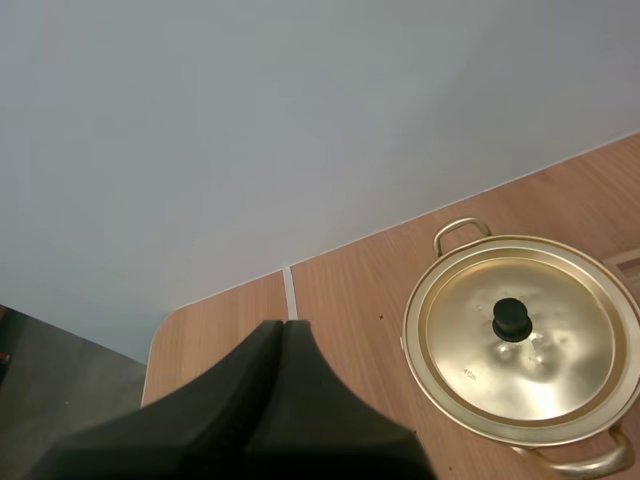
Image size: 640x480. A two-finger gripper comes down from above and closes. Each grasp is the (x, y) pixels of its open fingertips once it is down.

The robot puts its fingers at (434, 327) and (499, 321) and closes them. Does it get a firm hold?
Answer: No

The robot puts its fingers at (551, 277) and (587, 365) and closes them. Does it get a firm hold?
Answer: No

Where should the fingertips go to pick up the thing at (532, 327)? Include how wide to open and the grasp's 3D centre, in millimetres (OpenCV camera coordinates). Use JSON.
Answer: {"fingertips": [[470, 331], [554, 315]], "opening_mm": 61, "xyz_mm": [142, 65, 298]}

